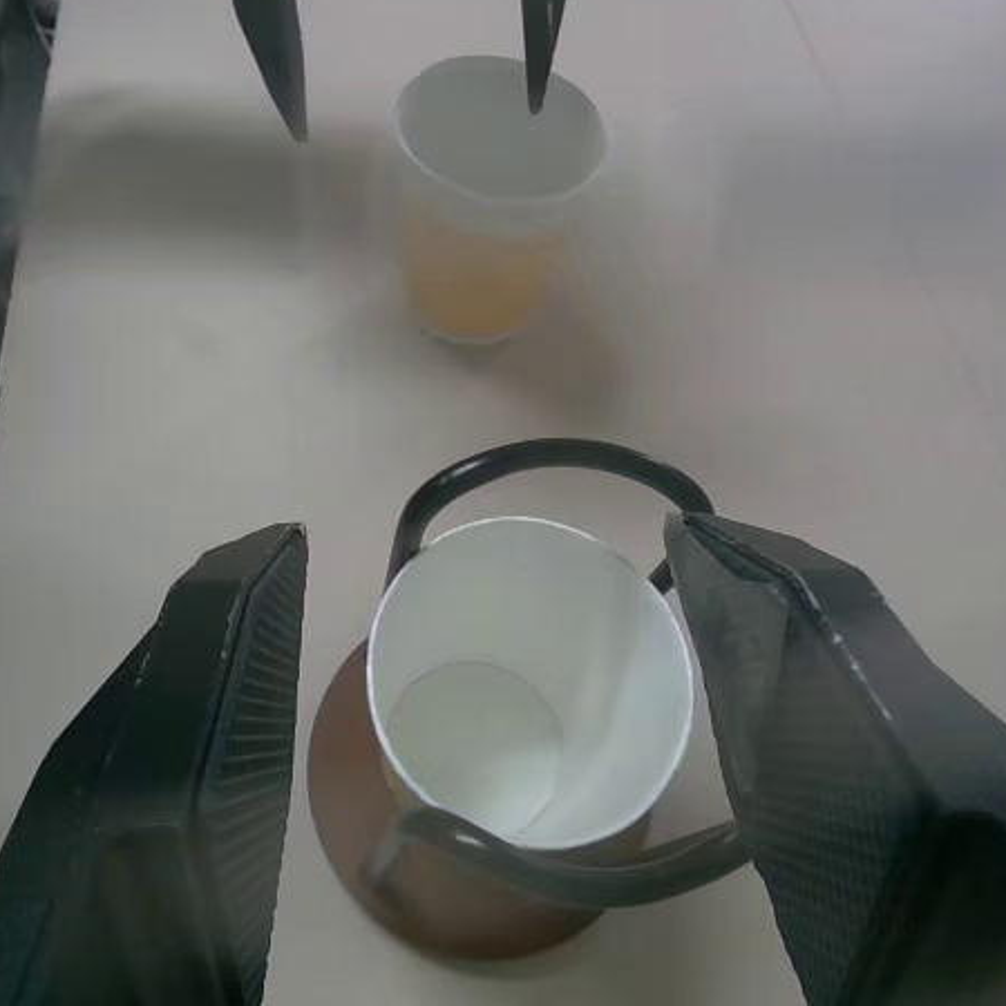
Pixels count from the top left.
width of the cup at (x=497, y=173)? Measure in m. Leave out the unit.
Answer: 0.056
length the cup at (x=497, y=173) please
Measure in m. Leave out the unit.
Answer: 0.099
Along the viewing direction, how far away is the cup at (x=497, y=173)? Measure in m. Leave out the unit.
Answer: 0.306
